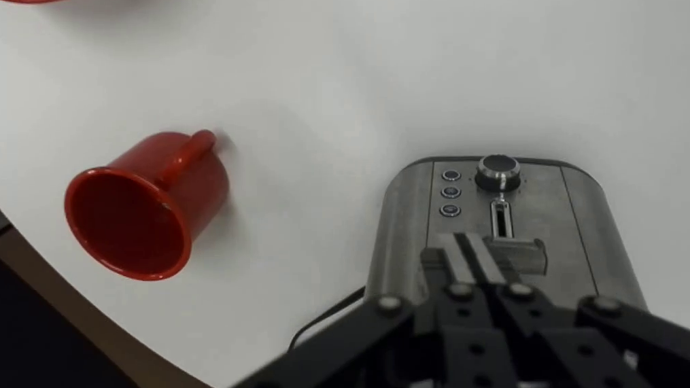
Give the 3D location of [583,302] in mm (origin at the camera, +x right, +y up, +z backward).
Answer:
(59, -27, -121)

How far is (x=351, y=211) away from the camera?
0.399 meters

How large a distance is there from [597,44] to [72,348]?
0.854 meters

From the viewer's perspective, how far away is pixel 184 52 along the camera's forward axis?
365 mm

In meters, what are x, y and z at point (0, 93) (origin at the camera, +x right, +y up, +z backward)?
(-0.278, 0.081, -0.420)

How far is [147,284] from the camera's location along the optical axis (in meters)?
0.493

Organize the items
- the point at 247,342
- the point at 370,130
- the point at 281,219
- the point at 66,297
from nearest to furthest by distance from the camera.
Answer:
the point at 370,130
the point at 281,219
the point at 247,342
the point at 66,297

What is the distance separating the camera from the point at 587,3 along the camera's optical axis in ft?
0.951

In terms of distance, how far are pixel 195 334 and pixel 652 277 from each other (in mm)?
421

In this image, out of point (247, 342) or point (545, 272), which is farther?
point (247, 342)

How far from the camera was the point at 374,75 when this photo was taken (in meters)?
0.340

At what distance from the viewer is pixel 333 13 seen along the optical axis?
32.7 centimetres

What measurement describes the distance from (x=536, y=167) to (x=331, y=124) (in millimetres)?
146

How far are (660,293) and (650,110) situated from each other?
15.1 centimetres

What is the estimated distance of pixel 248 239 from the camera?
43.7 cm

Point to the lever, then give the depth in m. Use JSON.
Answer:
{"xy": [530, 257], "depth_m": 0.252}

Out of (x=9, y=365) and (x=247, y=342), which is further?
(x=9, y=365)

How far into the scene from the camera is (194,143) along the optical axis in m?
0.371
